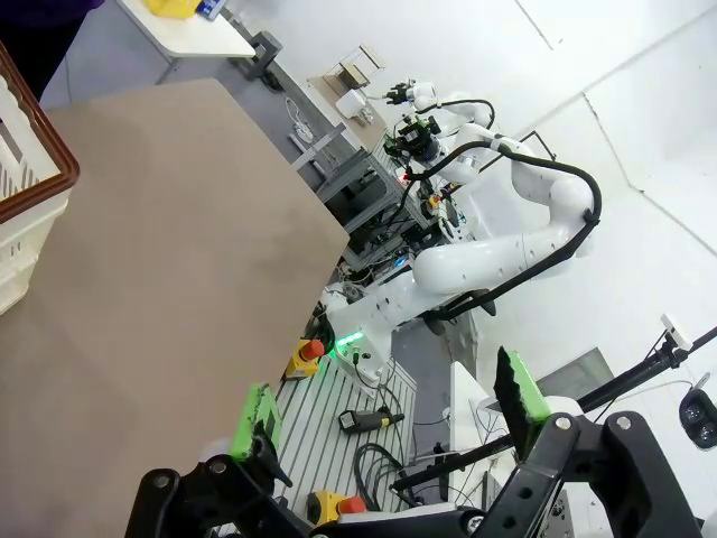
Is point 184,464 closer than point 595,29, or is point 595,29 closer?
point 184,464

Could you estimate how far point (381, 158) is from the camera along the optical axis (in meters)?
2.480

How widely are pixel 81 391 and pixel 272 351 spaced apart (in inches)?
13.34

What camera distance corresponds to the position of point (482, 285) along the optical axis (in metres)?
0.857

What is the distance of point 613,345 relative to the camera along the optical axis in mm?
2756

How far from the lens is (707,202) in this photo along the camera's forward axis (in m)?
2.764

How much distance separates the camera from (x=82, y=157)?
502mm

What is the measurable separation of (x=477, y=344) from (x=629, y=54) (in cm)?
350.2

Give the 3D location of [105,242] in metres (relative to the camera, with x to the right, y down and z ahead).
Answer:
(-0.351, -0.046, 0.484)

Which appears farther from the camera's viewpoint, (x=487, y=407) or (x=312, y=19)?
(x=312, y=19)

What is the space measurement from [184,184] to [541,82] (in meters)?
3.945

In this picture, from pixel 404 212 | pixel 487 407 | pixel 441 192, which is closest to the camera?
pixel 487 407

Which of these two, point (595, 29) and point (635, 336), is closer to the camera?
point (635, 336)

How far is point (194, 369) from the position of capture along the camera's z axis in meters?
0.511

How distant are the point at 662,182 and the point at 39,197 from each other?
4825 mm

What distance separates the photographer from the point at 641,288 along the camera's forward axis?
288.2 centimetres

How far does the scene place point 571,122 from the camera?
3626 mm

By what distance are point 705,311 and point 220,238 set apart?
323.0cm

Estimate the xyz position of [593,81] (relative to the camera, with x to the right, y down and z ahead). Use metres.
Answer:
(2.382, -1.988, 3.341)

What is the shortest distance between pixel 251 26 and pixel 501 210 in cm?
318.3

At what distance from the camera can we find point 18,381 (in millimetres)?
300

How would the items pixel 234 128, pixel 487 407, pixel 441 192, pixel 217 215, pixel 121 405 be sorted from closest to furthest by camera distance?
pixel 121 405 < pixel 217 215 < pixel 234 128 < pixel 487 407 < pixel 441 192

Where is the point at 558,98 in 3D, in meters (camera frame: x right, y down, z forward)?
(2.016, -1.807, 3.522)
